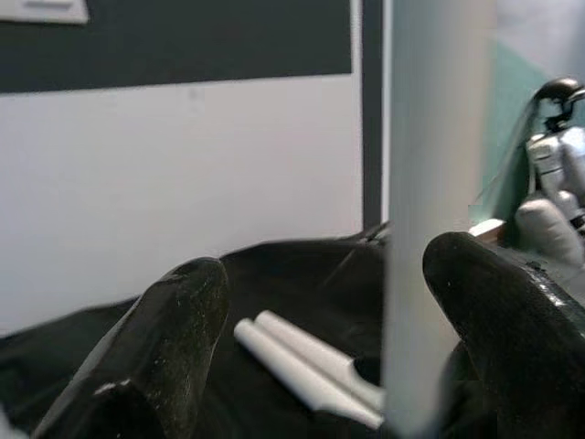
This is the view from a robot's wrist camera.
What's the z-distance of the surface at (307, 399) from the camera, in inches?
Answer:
13.4 inches
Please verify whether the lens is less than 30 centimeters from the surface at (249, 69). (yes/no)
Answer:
No
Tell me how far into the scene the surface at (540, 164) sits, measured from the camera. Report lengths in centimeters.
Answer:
87.5 centimeters
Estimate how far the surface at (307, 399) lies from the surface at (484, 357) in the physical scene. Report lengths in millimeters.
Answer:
298 millimeters
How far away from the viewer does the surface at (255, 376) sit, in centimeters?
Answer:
38.2 centimeters
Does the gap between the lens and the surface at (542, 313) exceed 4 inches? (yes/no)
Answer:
No
